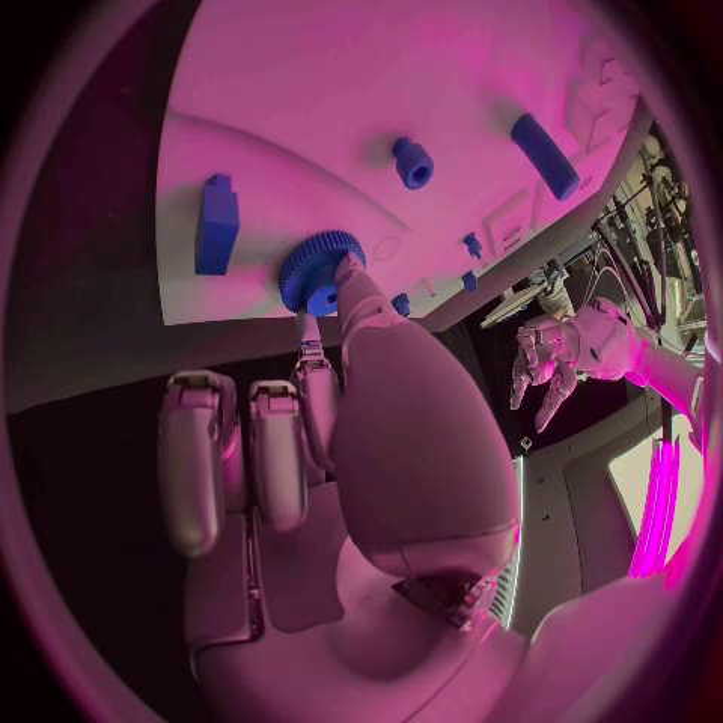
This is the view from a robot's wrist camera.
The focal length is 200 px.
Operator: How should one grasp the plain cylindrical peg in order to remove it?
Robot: Grip its sides and pull straight out.
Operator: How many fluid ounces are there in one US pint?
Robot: 16 US fluid ounces
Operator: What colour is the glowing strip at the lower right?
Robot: Magenta pink
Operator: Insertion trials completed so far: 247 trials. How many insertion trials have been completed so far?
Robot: 247 trials
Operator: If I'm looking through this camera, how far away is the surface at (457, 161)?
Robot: 3.0 inches
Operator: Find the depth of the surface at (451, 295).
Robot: 13.2 inches
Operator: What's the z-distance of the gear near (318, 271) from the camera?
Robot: 4.5 inches
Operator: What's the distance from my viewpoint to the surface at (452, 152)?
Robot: 2.7 inches
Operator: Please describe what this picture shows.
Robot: A robotic hand is touching a toothed wheel on a pale board fitted with several blue pieces, while another robotic hand is visible to the right.
